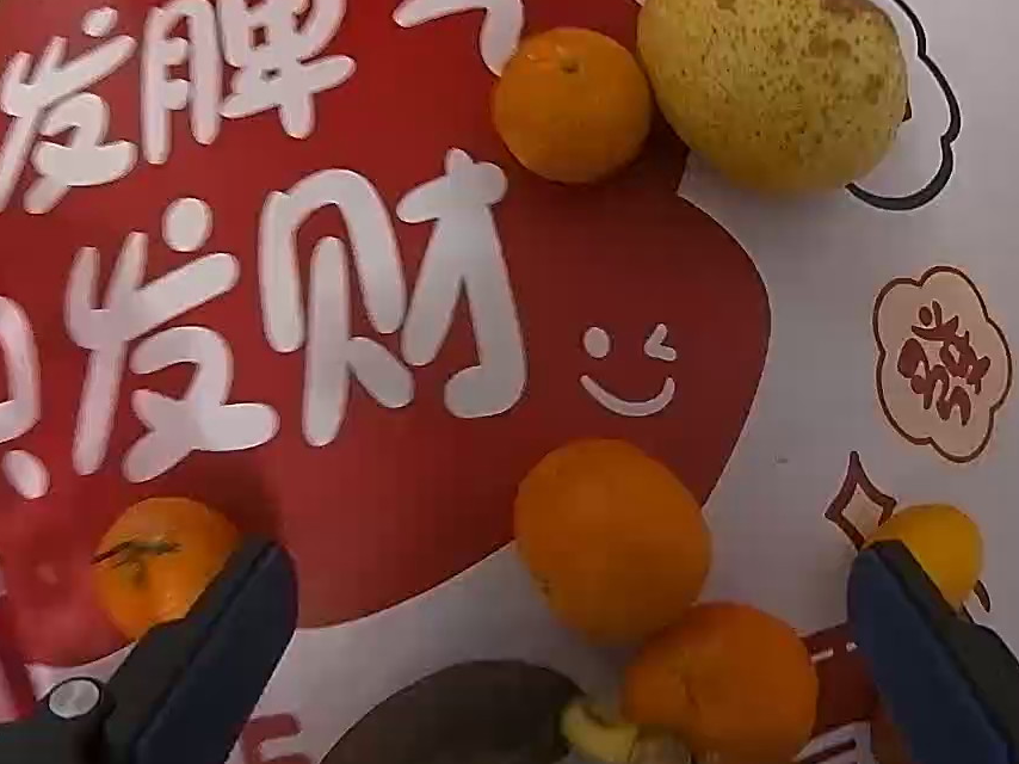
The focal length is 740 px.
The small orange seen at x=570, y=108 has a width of 4 cm.
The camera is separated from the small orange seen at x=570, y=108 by 17 cm.
